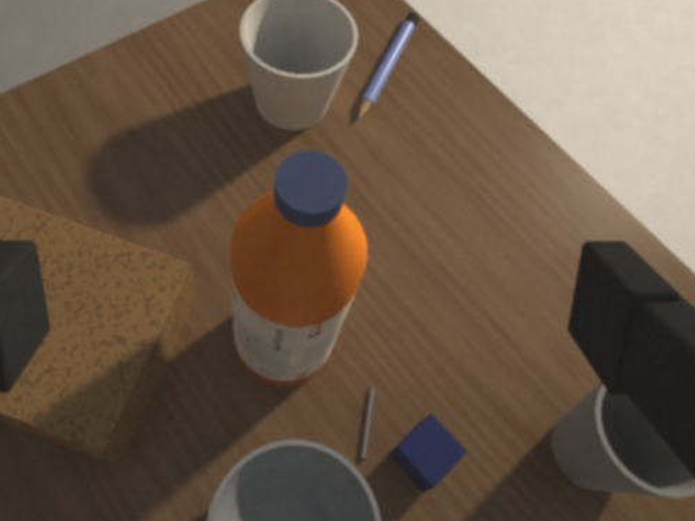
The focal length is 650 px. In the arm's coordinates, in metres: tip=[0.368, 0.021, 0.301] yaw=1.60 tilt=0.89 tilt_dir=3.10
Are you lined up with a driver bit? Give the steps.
Driver bit: at (367, 423)
Where the gripper would land if lowered straight down: (262, 476)
Gap right in the picture ≈ 0.068 m
Gap up in the picture ≈ 0.034 m
Picture right, in the arm's axes = (cos(yaw), sin(yaw)) = (cos(1.60), sin(1.60)) = (-0.029, 1.000)
Picture up, in the arm's axes = (-sin(yaw), cos(yaw)) = (-1.000, -0.029)
Move = gap right * picture right + gap up * picture up = 0.068 * (-0.029, 1.000) + 0.034 * (-1.000, -0.029) = (-0.036, 0.067) m
Goal = tip + move = (0.368, 0.021) + (-0.036, 0.067) = (0.332, 0.088) m
Distance to move = sqrt((-0.036)^2 + 0.067^2) = 0.076 m
Lined up (within 0.02 m)? 0.076 >= 0.02, so no
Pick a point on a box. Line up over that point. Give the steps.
Box: at (93, 325)
Where the gripper would land if lowered straight down: (262, 476)
Gap right in the picture ≈ -0.105 m
Gap up in the picture ≈ 0.077 m
Picture right, in the arm's axes = (cos(yaw), sin(yaw)) = (cos(1.60), sin(1.60)) = (-0.029, 1.000)
Picture up, in the arm's axes = (-sin(yaw), cos(yaw)) = (-1.000, -0.029)
Move = gap right * picture right + gap up * picture up = -0.105 * (-0.029, 1.000) + 0.077 * (-1.000, -0.029) = (-0.074, -0.107) m
Goal = tip + move = (0.368, 0.021) + (-0.074, -0.107) = (0.294, -0.086) m
Distance to move = sqrt((-0.074)^2 + (-0.107)^2) = 0.130 m
Lined up already (within 0.02 m)? 0.130 >= 0.02, so no
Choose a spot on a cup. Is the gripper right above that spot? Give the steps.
Cup: at (629, 444)
Where the gripper would land if lowered straight down: (262, 476)
Gap right in the picture ≈ 0.239 m
Gap up in the picture ≈ 0.023 m
Picture right, in the arm's axes = (cos(yaw), sin(yaw)) = (cos(1.60), sin(1.60)) = (-0.029, 1.000)
Picture up, in the arm's axes = (-sin(yaw), cos(yaw)) = (-1.000, -0.029)
Move = gap right * picture right + gap up * picture up = 0.239 * (-0.029, 1.000) + 0.023 * (-1.000, -0.029) = (-0.030, 0.238) m
Goal = tip + move = (0.368, 0.021) + (-0.030, 0.238) = (0.338, 0.259) m
Distance to move = sqrt((-0.030)^2 + 0.238^2) = 0.240 m
Lined up (within 0.02 m)? 0.240 >= 0.02, so no
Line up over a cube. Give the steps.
Cube: at (428, 453)
Where the gripper would land if lowered straight down: (262, 476)
Gap right in the picture ≈ 0.099 m
Gap up in the picture ≈ 0.013 m
Picture right, in the arm's axes = (cos(yaw), sin(yaw)) = (cos(1.60), sin(1.60)) = (-0.029, 1.000)
Picture up, in the arm's axes = (-sin(yaw), cos(yaw)) = (-1.000, -0.029)
Move = gap right * picture right + gap up * picture up = 0.099 * (-0.029, 1.000) + 0.013 * (-1.000, -0.029) = (-0.016, 0.099) m
Goal = tip + move = (0.368, 0.021) + (-0.016, 0.099) = (0.352, 0.120) m
Distance to move = sqrt((-0.016)^2 + 0.099^2) = 0.100 m
Lined up already (within 0.02 m)? 0.100 >= 0.02, so no
